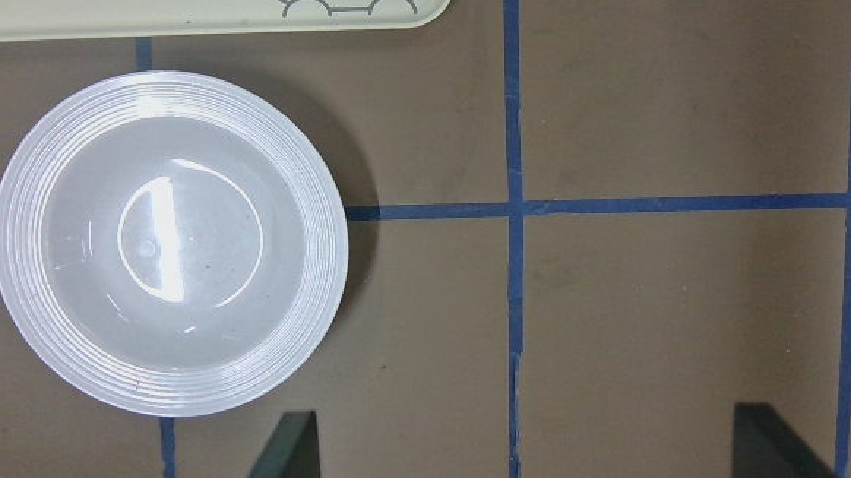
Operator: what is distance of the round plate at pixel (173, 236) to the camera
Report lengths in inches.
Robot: About 17.8 inches
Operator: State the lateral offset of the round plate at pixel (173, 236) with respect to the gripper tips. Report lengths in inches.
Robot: Left: 8.3 inches
